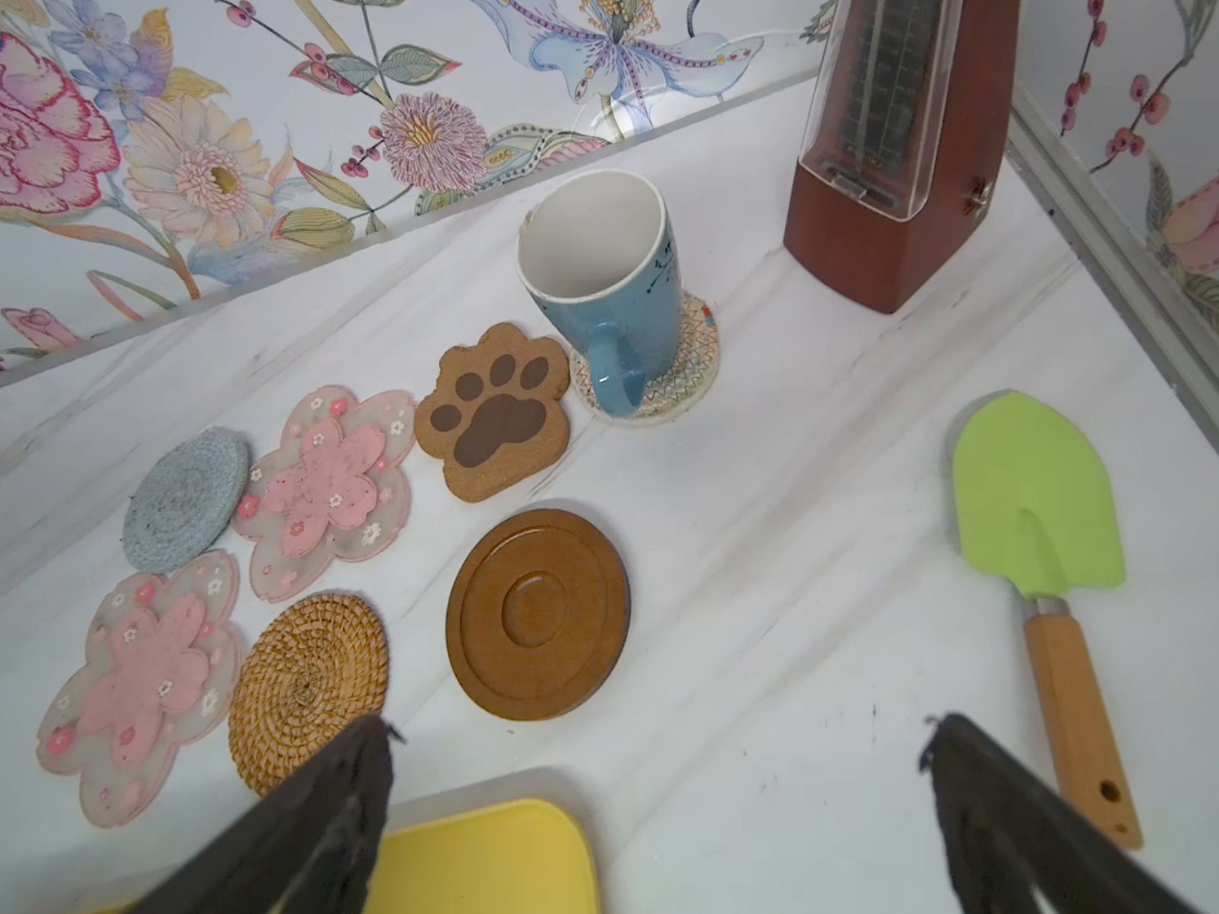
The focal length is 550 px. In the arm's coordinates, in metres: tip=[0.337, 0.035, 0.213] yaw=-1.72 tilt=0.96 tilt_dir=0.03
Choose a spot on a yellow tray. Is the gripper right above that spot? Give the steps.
Yellow tray: at (486, 876)
Where the gripper would land: (746, 735)
Offset right in the image ≈ -0.131 m
Offset up in the image ≈ -0.057 m
Image right, in the arm's axes = (cos(yaw), sin(yaw)) = (cos(-1.72), sin(-1.72)) = (-0.149, -0.989)
Image up, in the arm's axes = (-sin(yaw), cos(yaw)) = (0.989, -0.149)
Move = offset right × image right + offset up × image up = -0.131 × (-0.149, -0.989) + (-0.057) × (0.989, -0.149) = (-0.037, 0.138) m
Target = tip + move = (0.337, 0.035) + (-0.037, 0.138) = (0.300, 0.173) m
Length of the move = √((-0.037)² + 0.138²) = 0.143 m
Lined up (within 0.02 m)? 0.143 ≥ 0.02, so no
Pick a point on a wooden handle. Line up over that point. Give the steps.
Wooden handle: at (1090, 771)
Where the gripper would land: (746, 735)
Offset right in the image ≈ 0.133 m
Offset up in the image ≈ -0.011 m
Image right, in the arm's axes = (cos(yaw), sin(yaw)) = (cos(-1.72), sin(-1.72)) = (-0.149, -0.989)
Image up, in the arm's axes = (-sin(yaw), cos(yaw)) = (0.989, -0.149)
Move = offset right × image right + offset up × image up = 0.133 × (-0.149, -0.989) + (-0.011) × (0.989, -0.149) = (-0.031, -0.130) m
Target = tip + move = (0.337, 0.035) + (-0.031, -0.130) = (0.306, -0.095) m
Length of the move = √((-0.031)² + (-0.130)²) = 0.134 m
Lined up to begin with (within 0.02 m)? 0.134 ≥ 0.02, so no
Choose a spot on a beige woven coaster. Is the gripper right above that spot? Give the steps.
Beige woven coaster: at (312, 682)
Where the gripper would land: (746, 735)
Offset right in the image ≈ -0.258 m
Offset up in the image ≈ 0.027 m
Image right, in the arm's axes = (cos(yaw), sin(yaw)) = (cos(-1.72), sin(-1.72)) = (-0.149, -0.989)
Image up, in the arm's axes = (-sin(yaw), cos(yaw)) = (0.989, -0.149)
Move = offset right × image right + offset up × image up = -0.258 × (-0.149, -0.989) + 0.027 × (0.989, -0.149) = (0.065, 0.251) m
Target = tip + move = (0.337, 0.035) + (0.065, 0.251) = (0.402, 0.286) m
Length of the move = √(0.065² + 0.251²) = 0.259 m
Lined up (within 0.02 m)? 0.259 ≥ 0.02, so no
